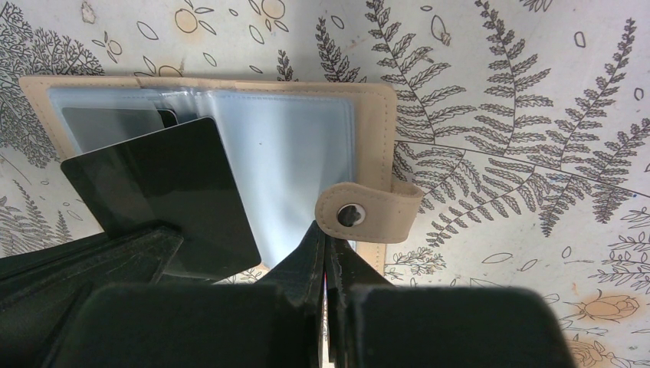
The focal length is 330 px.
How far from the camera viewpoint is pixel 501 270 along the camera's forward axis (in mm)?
148

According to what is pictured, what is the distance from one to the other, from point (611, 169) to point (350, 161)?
0.296 feet

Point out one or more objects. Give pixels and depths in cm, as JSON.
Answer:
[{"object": "floral tabletop", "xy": [498, 92], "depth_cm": 10.8}]

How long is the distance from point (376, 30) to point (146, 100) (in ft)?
0.295

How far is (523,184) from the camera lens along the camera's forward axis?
0.123 meters

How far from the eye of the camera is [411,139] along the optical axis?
0.403 feet

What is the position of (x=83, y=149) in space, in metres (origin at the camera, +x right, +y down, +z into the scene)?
(-0.108, -0.017, 0.146)

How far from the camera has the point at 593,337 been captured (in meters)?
0.158

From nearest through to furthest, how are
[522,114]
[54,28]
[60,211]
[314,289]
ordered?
[314,289] → [522,114] → [54,28] → [60,211]

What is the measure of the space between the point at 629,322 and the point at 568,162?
0.092 m

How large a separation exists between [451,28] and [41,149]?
0.660ft

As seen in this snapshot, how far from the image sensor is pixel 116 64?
0.133 m

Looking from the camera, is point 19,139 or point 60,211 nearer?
point 19,139

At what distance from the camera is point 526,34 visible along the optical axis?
0.098 metres

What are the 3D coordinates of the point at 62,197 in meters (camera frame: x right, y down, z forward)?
(-0.153, 0.006, 0.189)

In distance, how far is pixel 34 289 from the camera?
0.116 meters

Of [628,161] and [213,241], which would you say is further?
[213,241]

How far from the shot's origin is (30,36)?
0.443 feet
